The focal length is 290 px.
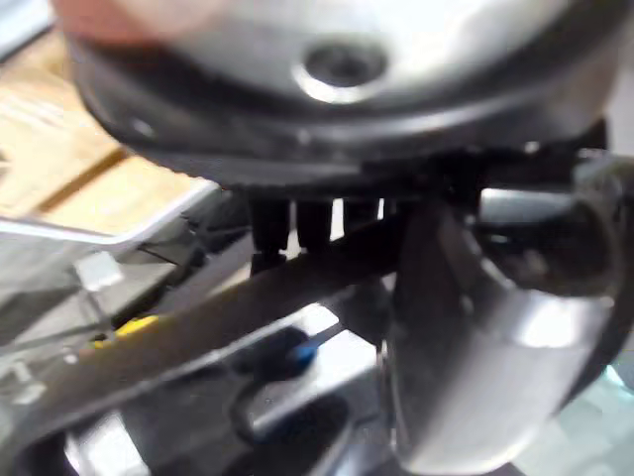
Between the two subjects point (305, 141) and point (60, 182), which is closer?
point (305, 141)

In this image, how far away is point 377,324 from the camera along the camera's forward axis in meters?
0.088

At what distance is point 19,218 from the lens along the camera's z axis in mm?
348

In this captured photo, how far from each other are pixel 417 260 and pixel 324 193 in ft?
0.085

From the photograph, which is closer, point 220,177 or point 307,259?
point 220,177

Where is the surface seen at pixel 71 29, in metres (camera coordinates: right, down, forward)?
(-0.045, -0.039, 0.049)

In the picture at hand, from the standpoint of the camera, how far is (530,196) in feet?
0.174

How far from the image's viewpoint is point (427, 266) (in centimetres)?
6.4

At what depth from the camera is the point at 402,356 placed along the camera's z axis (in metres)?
0.077

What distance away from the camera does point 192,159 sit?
0.198 feet

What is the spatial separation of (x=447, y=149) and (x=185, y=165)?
5.3 cm

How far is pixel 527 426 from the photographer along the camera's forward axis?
67 mm

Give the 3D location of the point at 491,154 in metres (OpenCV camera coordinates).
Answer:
(0.030, -0.019, 0.056)

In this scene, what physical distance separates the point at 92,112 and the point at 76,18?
17 mm

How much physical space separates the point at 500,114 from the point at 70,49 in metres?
0.075

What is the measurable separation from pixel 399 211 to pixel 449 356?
4.4 cm

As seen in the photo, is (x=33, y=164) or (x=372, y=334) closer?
(x=372, y=334)

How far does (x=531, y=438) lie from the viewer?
0.073 m

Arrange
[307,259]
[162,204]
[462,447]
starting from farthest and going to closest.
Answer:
[162,204] → [307,259] → [462,447]

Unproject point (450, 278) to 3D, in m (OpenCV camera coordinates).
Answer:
(0.023, 0.005, 0.058)

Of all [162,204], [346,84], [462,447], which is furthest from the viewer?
[162,204]

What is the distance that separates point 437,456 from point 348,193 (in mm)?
70

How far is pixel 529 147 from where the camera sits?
0.189 ft
